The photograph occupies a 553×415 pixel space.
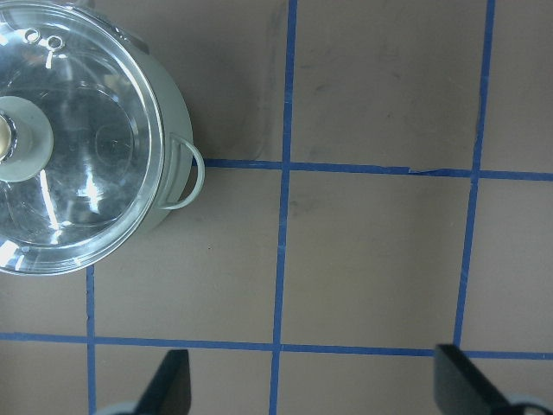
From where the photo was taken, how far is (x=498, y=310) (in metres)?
0.521

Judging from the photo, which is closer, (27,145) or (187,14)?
(27,145)

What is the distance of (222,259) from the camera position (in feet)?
1.676

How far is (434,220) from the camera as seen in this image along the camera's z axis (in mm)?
506

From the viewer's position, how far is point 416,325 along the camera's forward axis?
52.3cm

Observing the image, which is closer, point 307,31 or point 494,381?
point 307,31

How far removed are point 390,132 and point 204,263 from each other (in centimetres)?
28.6

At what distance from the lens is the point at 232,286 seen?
51.5 cm

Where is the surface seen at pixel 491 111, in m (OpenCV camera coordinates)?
(0.257, -0.114, 0.490)

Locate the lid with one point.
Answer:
(86, 155)

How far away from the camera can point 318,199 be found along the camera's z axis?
1.646 ft

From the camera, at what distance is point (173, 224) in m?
0.505

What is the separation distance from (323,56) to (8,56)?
1.076ft

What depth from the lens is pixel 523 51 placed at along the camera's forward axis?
1.578 ft

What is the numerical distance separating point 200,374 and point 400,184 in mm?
360

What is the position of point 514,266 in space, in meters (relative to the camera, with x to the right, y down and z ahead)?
(0.301, 0.080, 0.514)

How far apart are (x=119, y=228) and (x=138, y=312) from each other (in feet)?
0.609

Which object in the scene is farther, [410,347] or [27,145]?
[410,347]
